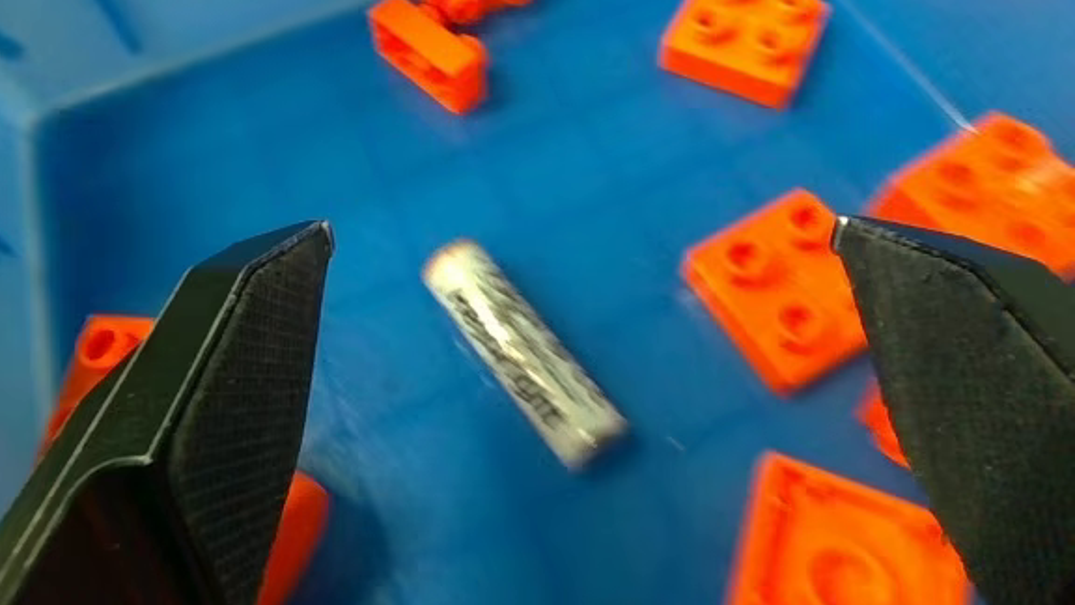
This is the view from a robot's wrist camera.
Q: Give me the longest visible dimension of the battery. Measure in inches.
A: around 2.0 inches
Q: How wide must the gripper open to fit around the battery in inches?
A: around 0.5 inches
